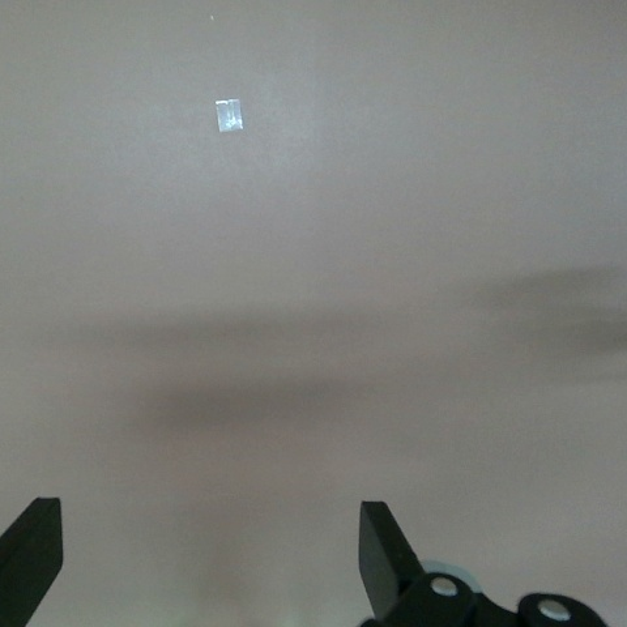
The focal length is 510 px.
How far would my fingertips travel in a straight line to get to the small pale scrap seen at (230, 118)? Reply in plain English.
About 17.5 inches.
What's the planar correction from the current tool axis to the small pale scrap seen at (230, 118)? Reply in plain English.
Shift 0.2 inches to the left and 9.3 inches up.
